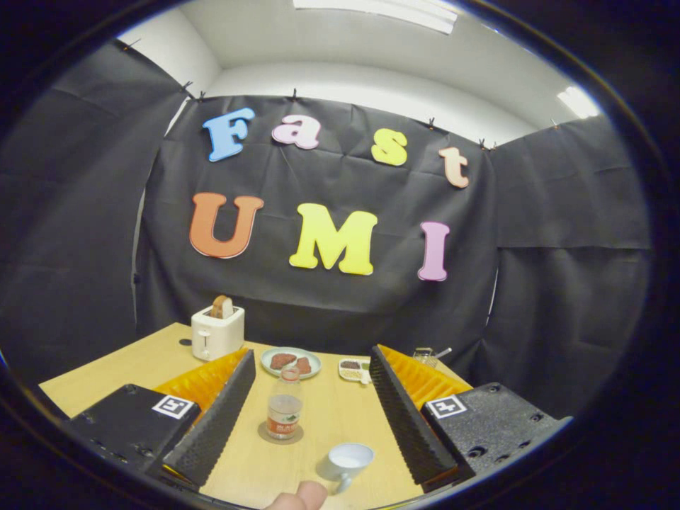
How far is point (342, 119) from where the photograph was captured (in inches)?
39.59

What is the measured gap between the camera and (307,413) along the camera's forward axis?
402 millimetres

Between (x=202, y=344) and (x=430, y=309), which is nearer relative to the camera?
(x=202, y=344)

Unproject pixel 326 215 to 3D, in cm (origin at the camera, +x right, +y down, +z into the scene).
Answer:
(-5.5, -18.7, 94.9)

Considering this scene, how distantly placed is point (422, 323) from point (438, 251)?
15.08 inches

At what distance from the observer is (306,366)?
24.59 inches

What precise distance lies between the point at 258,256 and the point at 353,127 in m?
0.858

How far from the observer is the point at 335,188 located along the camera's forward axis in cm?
97.1

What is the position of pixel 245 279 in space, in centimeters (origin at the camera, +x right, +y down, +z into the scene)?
(-37.0, 10.9, 85.5)

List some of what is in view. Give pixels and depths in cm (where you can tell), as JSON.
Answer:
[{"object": "wooden table", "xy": [135, 368], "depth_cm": 34.7}, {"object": "small dish", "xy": [353, 370], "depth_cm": 66.6}, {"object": "pale green plate", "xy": [292, 363]}, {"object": "small clear bottle", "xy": [285, 403]}, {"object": "white toaster", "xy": [216, 331], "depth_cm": 54.8}, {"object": "white cup", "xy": [346, 461]}]

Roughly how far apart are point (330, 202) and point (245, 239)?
15.52 inches

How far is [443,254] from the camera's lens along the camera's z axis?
1.022m

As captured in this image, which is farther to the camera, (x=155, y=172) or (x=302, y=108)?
(x=302, y=108)

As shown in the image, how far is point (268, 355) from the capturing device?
0.665m

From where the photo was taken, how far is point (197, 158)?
85.9 cm

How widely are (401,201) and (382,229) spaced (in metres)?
0.187

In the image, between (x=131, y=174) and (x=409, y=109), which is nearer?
(x=131, y=174)

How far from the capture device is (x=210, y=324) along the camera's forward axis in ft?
1.797
